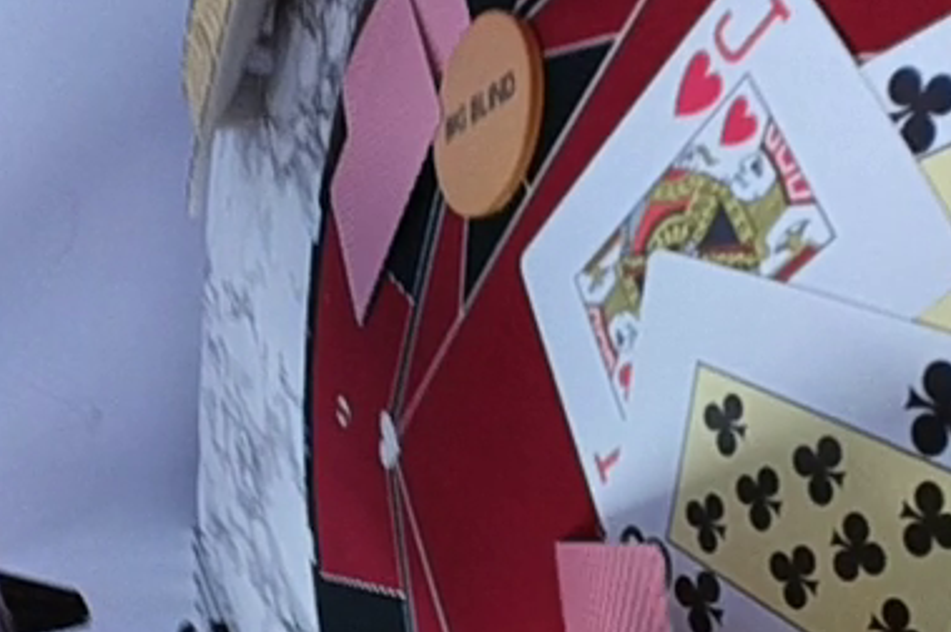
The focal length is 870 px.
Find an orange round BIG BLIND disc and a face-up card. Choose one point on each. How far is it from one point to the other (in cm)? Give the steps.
Orange round BIG BLIND disc: at (490, 94), depth ≈ 18.7 cm
Face-up card: at (887, 500), depth ≈ 10.7 cm
Offset across the image ≈ 9.9 cm
Depth offset = 18.7 − 10.7 = 8.0 cm
Distance = √(offset across the image² + depth offset²) = √(9.9² + 8.0²) = 12.7 cm
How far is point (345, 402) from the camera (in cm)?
28.9
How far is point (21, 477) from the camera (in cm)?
57.4
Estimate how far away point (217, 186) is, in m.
0.533
